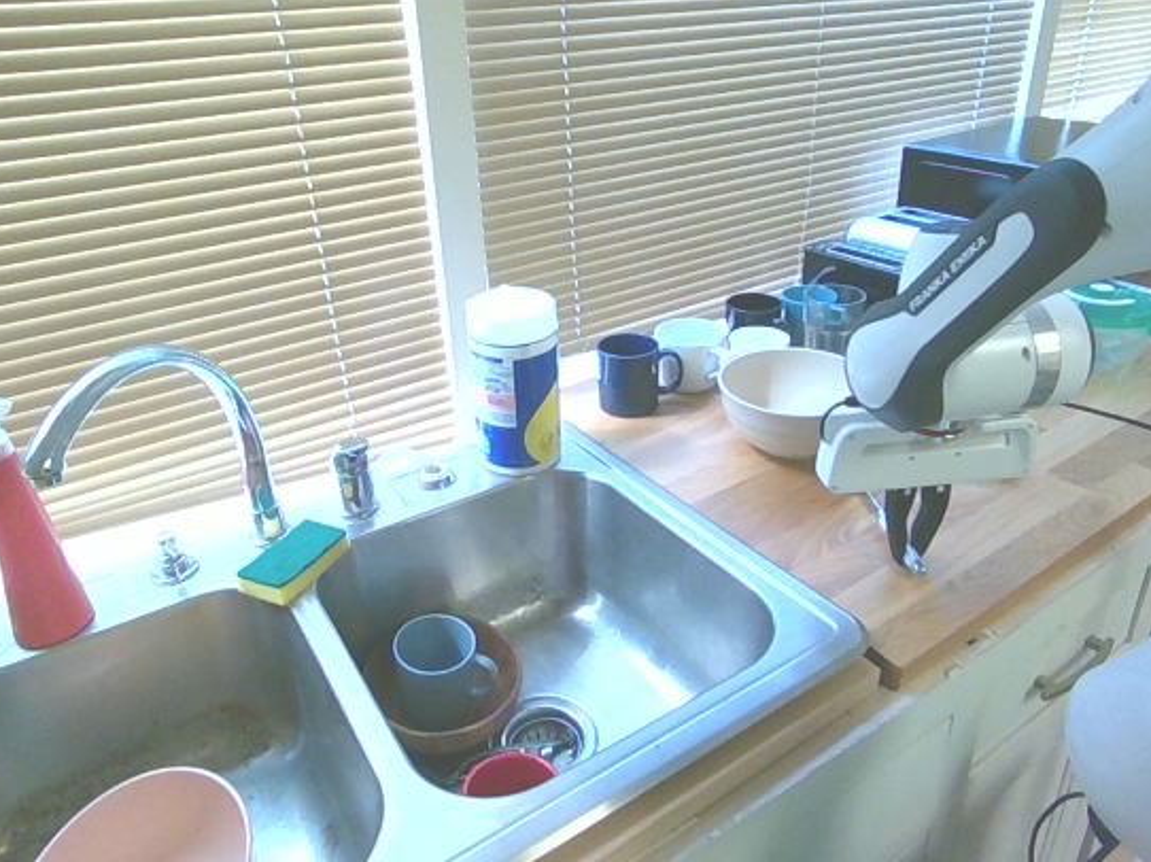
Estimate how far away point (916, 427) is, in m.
0.62
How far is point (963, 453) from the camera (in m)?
0.78
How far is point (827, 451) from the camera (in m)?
0.78
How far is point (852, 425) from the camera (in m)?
0.76
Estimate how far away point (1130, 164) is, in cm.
45.4
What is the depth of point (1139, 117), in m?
0.45
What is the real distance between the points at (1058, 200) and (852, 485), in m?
0.38
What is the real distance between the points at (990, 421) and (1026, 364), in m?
0.16
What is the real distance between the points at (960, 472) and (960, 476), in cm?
0.5
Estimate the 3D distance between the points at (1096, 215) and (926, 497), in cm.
41.7
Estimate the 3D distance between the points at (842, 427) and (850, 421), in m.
0.01
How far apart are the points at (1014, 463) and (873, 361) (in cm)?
27.5
